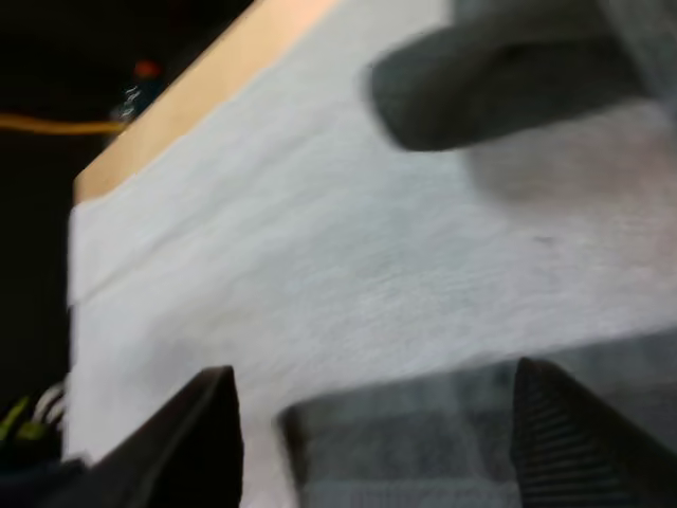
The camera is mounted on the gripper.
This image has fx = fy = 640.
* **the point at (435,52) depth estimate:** 25.0cm
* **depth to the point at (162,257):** 54.1cm
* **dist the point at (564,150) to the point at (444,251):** 6.9cm
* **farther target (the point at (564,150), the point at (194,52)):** The point at (194,52)
